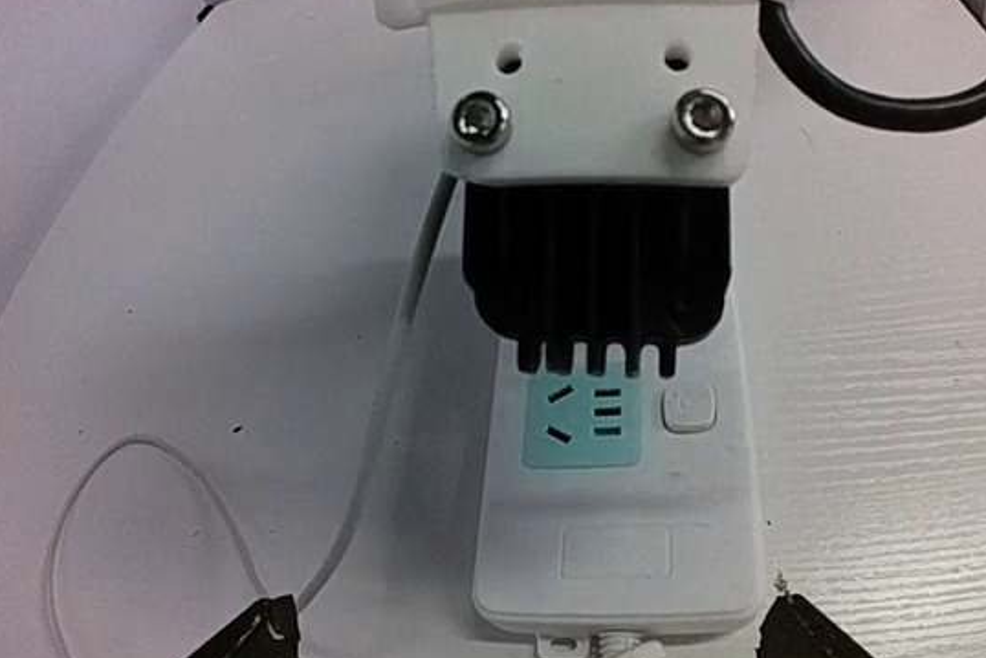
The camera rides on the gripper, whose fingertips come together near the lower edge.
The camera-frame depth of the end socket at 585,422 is 18.0cm.
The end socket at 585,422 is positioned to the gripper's right.
